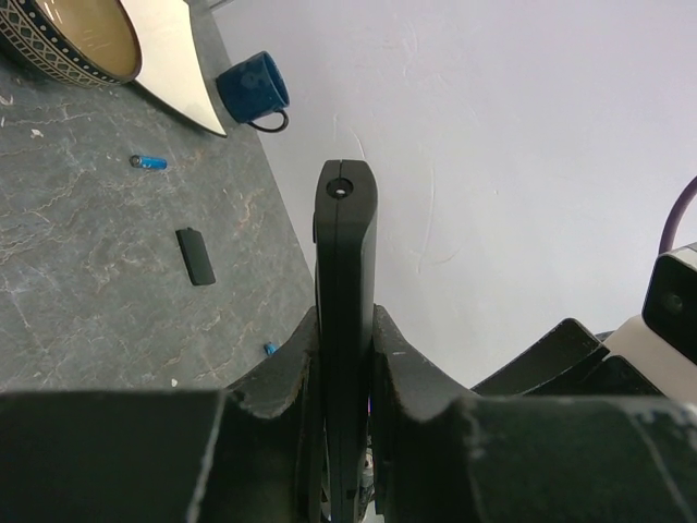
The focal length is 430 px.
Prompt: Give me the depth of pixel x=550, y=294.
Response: 0.778m.

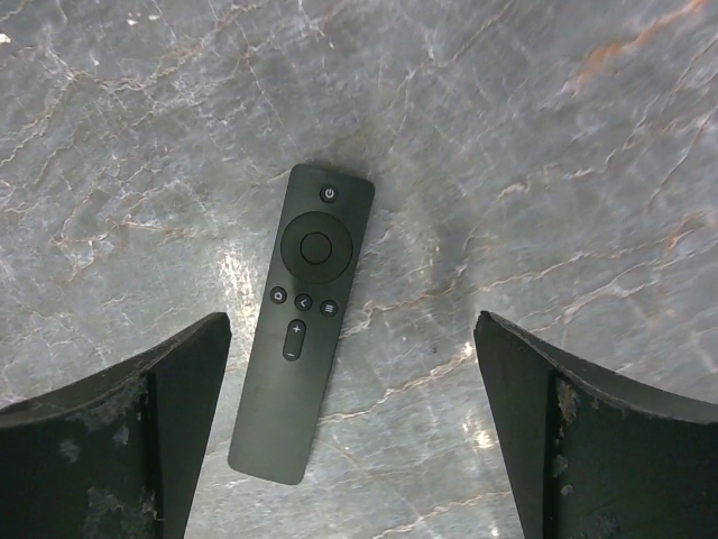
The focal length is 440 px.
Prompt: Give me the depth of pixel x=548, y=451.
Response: 0.097m.

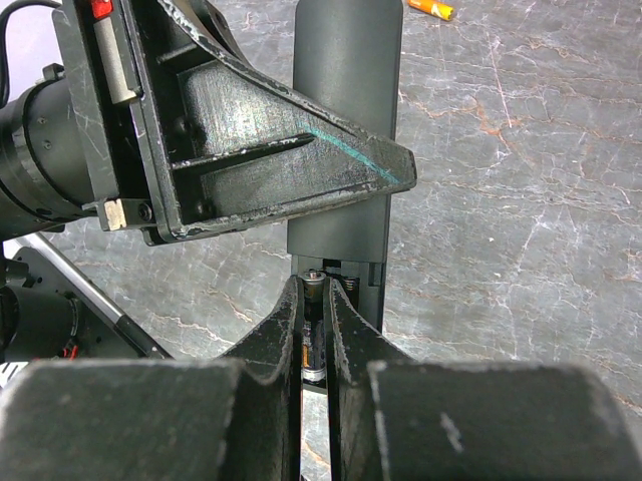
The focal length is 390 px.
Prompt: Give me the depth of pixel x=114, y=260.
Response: 0.374m.

